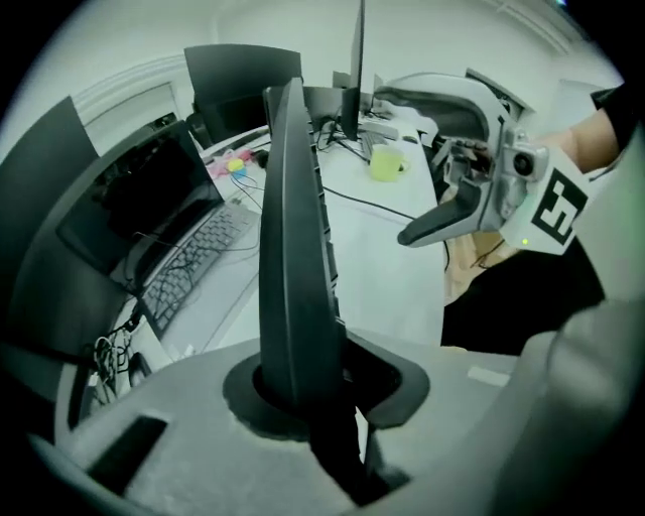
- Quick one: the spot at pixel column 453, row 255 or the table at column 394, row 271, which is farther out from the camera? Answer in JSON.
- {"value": "spot at pixel column 453, row 255"}
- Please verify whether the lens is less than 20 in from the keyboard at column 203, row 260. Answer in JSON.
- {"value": true}
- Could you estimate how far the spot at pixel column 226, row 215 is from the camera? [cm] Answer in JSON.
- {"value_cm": 31.2}
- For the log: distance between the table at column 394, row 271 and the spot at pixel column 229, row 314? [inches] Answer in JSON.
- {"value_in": 11.3}
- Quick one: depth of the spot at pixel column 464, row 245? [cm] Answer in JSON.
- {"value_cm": 137.1}
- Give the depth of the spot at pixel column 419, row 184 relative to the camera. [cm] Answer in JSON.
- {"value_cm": 46.0}
